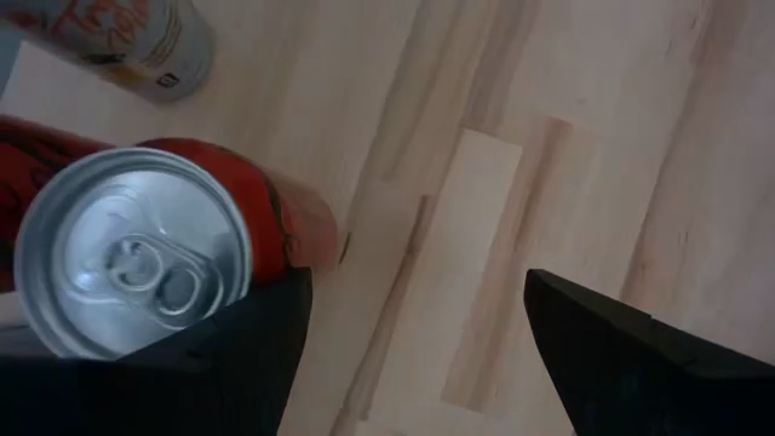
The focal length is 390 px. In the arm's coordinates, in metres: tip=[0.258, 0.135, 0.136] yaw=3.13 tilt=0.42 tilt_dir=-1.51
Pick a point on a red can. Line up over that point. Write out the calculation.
Red can: at (127, 260)
Spot straight below the gripper: (413, 266)
Offset right in the picture ~ -0.070 m
Offset up in the picture ~ 0.008 m
Picture right, in the arm's axes = (cos(yaw), sin(yaw)) = (cos(3.13), sin(3.13)) = (-1.000, 0.012)
Picture up, in the arm's axes = (-sin(yaw), cos(yaw)) = (-0.012, -1.000)
Move = offset right * picture right + offset up * picture up = -0.070 * (-1.000, 0.012) + 0.008 * (-0.012, -1.000) = (0.070, -0.009) m
Target = tip + move = (0.258, 0.135) + (0.070, -0.009) = (0.328, 0.126) m
Distance to move = sqrt(0.070**2 + (-0.009)**2) = 0.071 m
Lined up already (within 0.02 m)? 0.071 >= 0.02, so no
